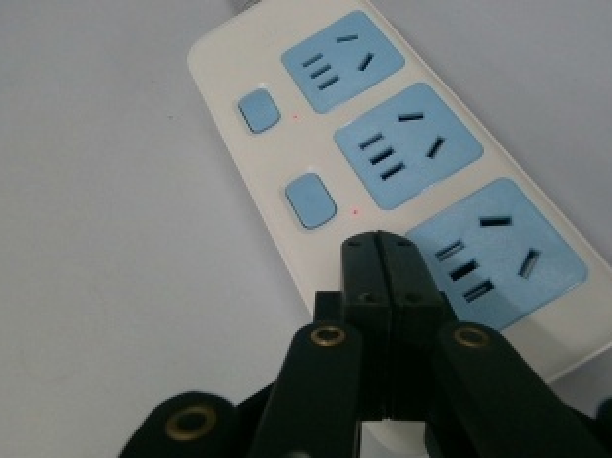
**Question:** From the camera's view, a person staring at the blue switch at pixel (258, 109) hears 'look at the power strip at pixel (365, 154)'. Which way do they turn, left or right?
**Answer:** right

**Question:** To tow the power strip at pixel (365, 154) over to the blue switch at pixel (258, 109), which way should the robot drag it, right or left?
**Answer:** left

